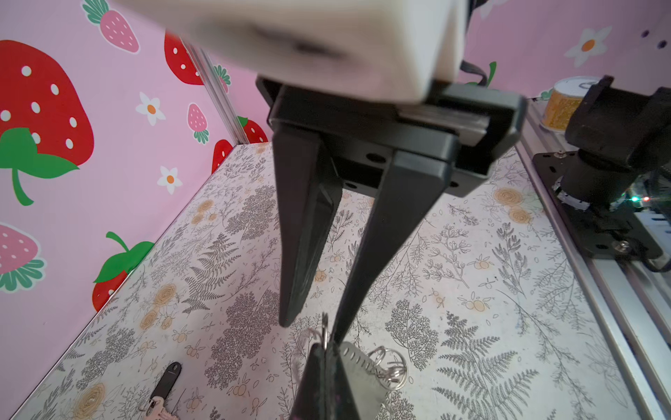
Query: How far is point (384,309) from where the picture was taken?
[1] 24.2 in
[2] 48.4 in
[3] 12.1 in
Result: [3]
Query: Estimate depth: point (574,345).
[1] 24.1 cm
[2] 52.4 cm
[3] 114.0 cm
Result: [1]
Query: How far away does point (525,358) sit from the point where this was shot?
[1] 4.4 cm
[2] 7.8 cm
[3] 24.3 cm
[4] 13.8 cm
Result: [3]
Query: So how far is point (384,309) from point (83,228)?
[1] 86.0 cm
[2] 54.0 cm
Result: [2]
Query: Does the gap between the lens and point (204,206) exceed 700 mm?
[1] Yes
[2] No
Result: [2]
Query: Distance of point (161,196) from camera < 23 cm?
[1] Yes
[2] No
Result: [2]
